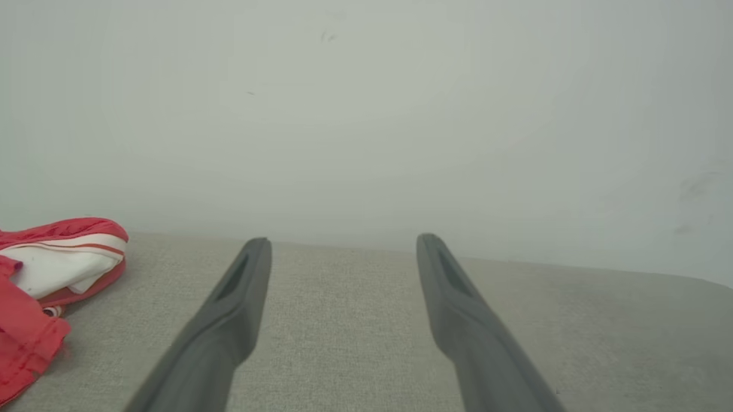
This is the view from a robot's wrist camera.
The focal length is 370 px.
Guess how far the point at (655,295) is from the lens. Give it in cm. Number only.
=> 47.9
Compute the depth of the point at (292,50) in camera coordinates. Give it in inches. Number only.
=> 21.2
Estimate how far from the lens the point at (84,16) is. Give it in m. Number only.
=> 0.493
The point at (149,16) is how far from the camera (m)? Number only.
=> 0.502
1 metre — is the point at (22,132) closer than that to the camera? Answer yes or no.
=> yes
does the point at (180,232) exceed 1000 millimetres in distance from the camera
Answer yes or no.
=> no
